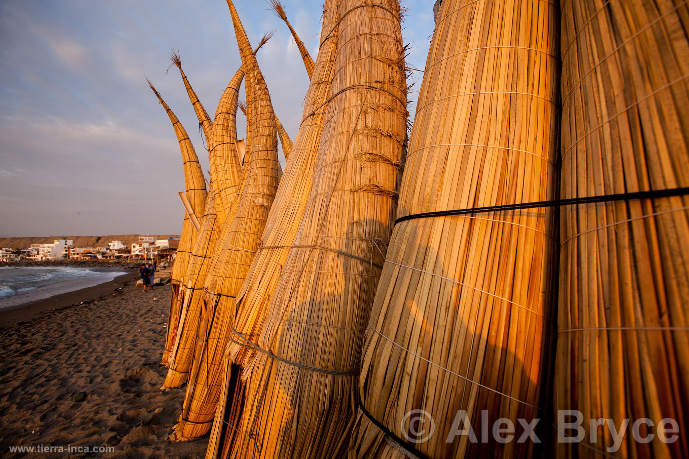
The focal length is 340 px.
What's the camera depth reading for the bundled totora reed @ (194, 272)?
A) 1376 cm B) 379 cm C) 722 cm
B)

